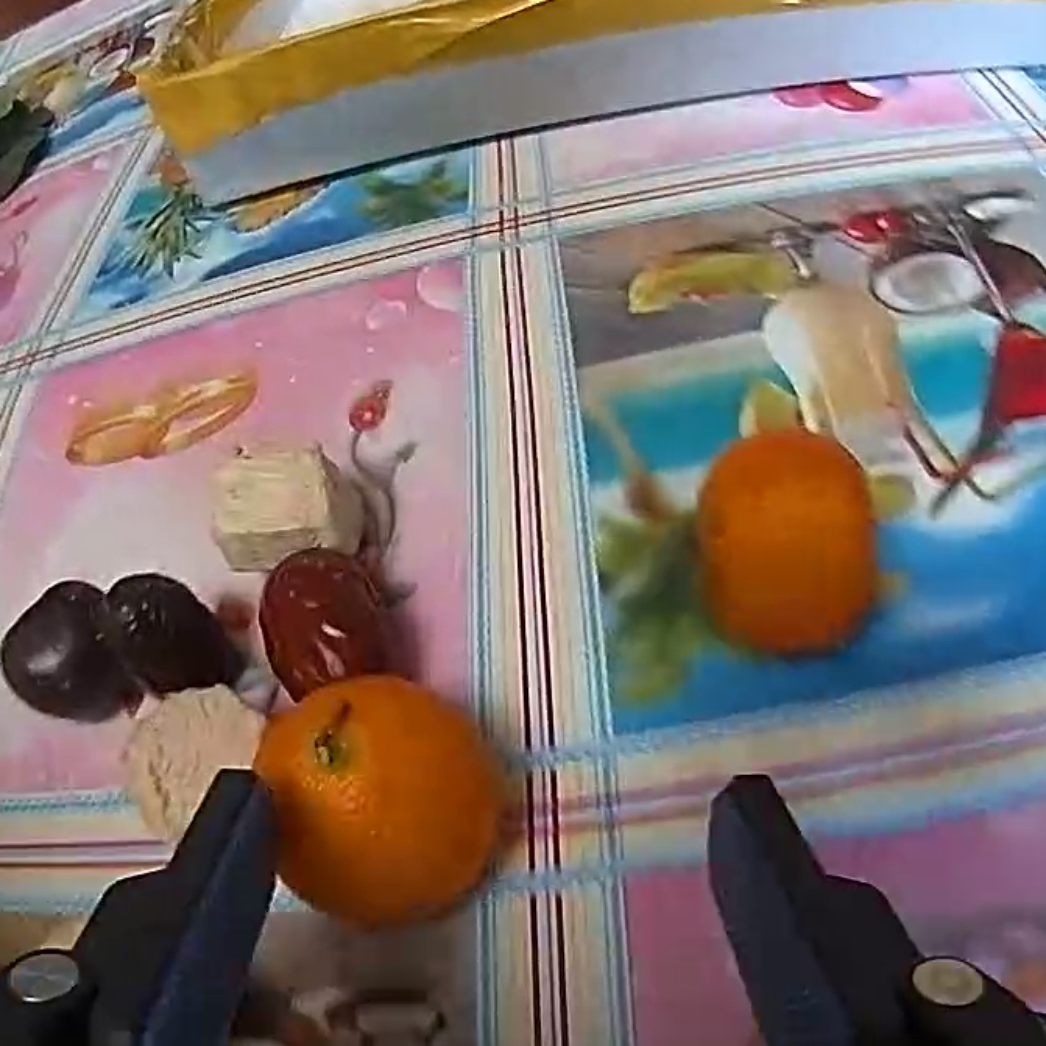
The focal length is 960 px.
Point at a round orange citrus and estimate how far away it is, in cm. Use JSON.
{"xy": [385, 784], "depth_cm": 11.9}
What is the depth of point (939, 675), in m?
0.133
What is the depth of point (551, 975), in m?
0.124
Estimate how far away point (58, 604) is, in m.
0.166
